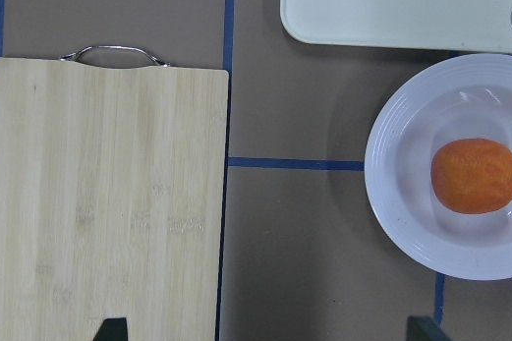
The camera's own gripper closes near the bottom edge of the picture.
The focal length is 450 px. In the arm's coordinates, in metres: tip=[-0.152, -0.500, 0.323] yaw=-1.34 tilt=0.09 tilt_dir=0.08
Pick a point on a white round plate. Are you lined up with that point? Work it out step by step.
White round plate: at (473, 95)
Spot straight below the gripper: (235, 213)
Error right in the image ~ 0.244 m
Error up in the image ~ 0.119 m
Image right, in the arm's axes = (cos(yaw), sin(yaw)) = (cos(-1.34), sin(-1.34)) = (0.229, -0.973)
Image up, in the arm's axes = (-sin(yaw), cos(yaw)) = (0.973, 0.229)
Move = error right * image right + error up * image up = 0.244 * (0.229, -0.973) + 0.119 * (0.973, 0.229) = (0.172, -0.210) m
Target = tip + move = (-0.152, -0.500) + (0.172, -0.210) = (0.020, -0.710) m
Distance to move = sqrt(0.172**2 + (-0.210)**2) = 0.271 m
Lined up (within 0.02 m)? 0.271 >= 0.02, so no
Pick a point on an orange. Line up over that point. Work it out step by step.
Orange: at (475, 173)
Spot straight below the gripper: (235, 213)
Error right in the image ~ 0.227 m
Error up in the image ~ 0.041 m
Image right, in the arm's axes = (cos(yaw), sin(yaw)) = (cos(-1.34), sin(-1.34)) = (0.229, -0.973)
Image up, in the arm's axes = (-sin(yaw), cos(yaw)) = (0.973, 0.229)
Move = error right * image right + error up * image up = 0.227 * (0.229, -0.973) + 0.041 * (0.973, 0.229) = (0.092, -0.211) m
Target = tip + move = (-0.152, -0.500) + (0.092, -0.211) = (-0.060, -0.711) m
Distance to move = sqrt(0.092**2 + (-0.211)**2) = 0.230 m
Lined up before the move (within 0.02 m)? 0.230 >= 0.02, so no
